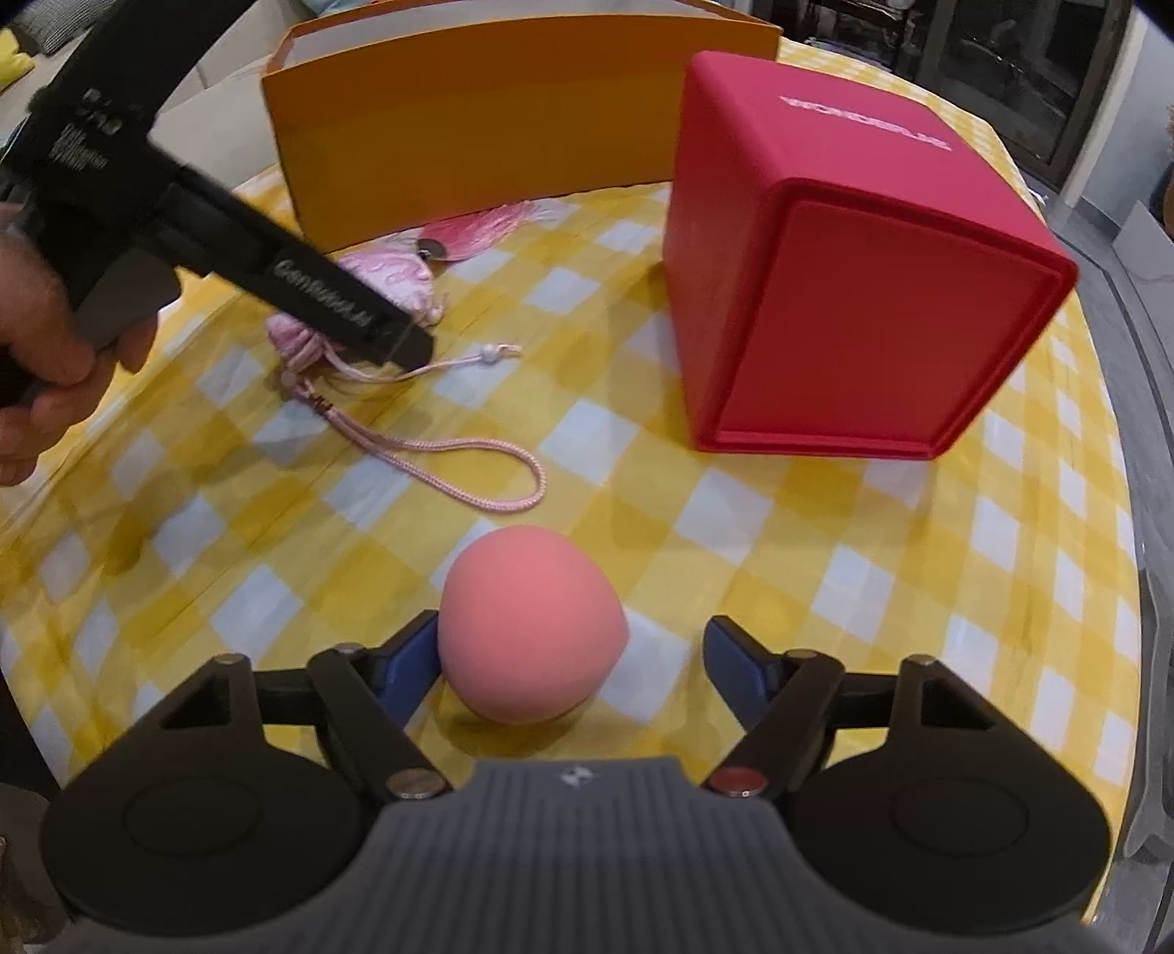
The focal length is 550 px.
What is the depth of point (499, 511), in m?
0.177
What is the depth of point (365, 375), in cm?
20.6
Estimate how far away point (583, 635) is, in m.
0.123
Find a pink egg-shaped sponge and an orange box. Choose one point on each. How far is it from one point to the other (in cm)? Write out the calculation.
Pink egg-shaped sponge: at (532, 621), depth ≈ 12.2 cm
Orange box: at (409, 114), depth ≈ 21.7 cm
Gap in the image plane ≈ 23.1 cm
Depth gap = 21.7 - 12.2 = 9.5 cm
Distance = √(gap in the image plane² + depth gap²) = √(23.1² + 9.5²) = 25.0 cm
